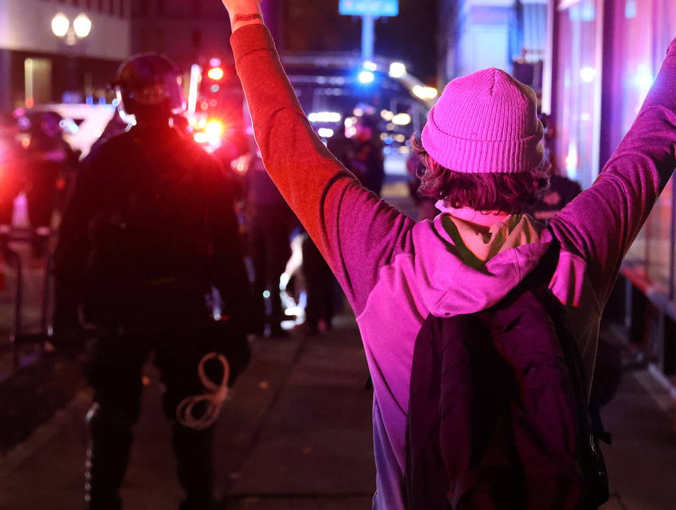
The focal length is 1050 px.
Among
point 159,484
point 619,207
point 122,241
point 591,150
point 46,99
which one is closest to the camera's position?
point 619,207

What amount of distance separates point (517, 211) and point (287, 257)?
797 centimetres

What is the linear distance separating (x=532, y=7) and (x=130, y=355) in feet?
88.8

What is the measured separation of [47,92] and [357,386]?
144 feet

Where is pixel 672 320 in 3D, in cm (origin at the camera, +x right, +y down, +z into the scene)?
(243, 48, 761)

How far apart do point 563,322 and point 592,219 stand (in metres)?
0.28

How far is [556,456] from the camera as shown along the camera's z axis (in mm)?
1759

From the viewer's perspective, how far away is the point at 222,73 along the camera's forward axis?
15.4 metres

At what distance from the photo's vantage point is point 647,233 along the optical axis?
863 cm

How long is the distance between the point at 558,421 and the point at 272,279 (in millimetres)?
8049

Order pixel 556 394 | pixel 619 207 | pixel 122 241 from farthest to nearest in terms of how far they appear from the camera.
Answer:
pixel 122 241 → pixel 619 207 → pixel 556 394

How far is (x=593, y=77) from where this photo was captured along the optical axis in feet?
34.1

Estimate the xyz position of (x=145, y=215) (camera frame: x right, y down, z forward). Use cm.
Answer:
(-79, -16, 432)

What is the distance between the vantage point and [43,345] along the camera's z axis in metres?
8.71

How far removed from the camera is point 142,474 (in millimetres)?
5774

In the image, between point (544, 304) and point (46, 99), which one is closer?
point (544, 304)

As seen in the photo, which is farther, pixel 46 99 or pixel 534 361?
pixel 46 99

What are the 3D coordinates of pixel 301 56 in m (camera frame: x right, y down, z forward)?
(-1.52, -8.28, 43.79)

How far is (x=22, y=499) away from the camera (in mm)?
5365

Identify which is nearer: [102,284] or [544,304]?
[544,304]

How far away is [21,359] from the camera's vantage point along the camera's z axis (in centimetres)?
869

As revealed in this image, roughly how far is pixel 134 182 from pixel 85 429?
9.27 feet

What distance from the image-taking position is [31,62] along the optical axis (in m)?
46.8
